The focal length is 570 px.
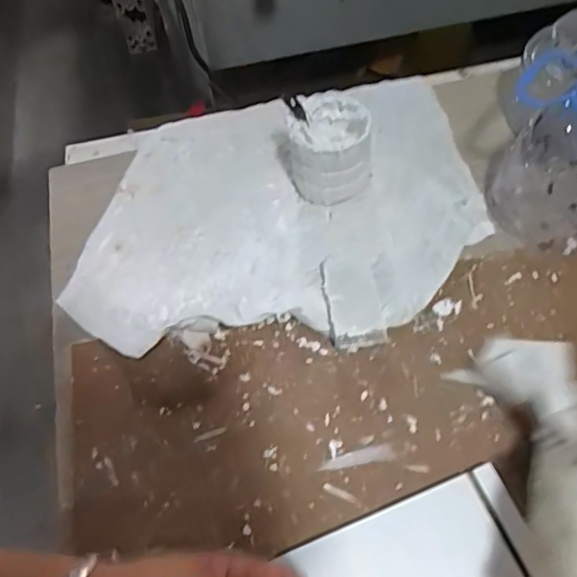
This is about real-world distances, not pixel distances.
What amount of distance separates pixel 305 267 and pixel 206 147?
16.9 cm

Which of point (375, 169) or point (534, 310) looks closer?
point (534, 310)

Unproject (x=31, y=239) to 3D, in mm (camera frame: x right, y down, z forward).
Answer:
(-779, -148, 1717)

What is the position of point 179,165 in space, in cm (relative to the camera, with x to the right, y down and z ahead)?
(-9.8, -11.0, 50.9)

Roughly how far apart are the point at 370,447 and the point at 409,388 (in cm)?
4.8

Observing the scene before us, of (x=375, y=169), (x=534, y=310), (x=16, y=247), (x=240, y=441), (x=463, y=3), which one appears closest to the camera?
(x=240, y=441)

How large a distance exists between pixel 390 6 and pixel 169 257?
1235 mm

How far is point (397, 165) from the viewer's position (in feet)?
1.543

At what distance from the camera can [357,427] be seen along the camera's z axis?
14.51 inches

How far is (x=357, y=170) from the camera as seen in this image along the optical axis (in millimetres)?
436

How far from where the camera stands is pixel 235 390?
1.269 feet

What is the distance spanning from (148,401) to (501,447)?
0.232 metres

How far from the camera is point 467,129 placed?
1.651ft

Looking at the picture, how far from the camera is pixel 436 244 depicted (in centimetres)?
42.2

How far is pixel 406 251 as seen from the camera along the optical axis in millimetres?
426

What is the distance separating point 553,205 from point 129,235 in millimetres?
342

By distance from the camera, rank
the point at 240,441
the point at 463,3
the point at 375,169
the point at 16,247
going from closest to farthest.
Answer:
the point at 240,441
the point at 375,169
the point at 463,3
the point at 16,247

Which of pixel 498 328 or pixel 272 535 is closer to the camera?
pixel 272 535

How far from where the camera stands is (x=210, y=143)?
52.2 centimetres

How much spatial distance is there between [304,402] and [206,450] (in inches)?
2.79

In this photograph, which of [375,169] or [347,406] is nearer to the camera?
[347,406]

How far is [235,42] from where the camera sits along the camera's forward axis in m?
1.440

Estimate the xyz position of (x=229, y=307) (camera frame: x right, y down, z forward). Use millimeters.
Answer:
(-43, 14, 419)
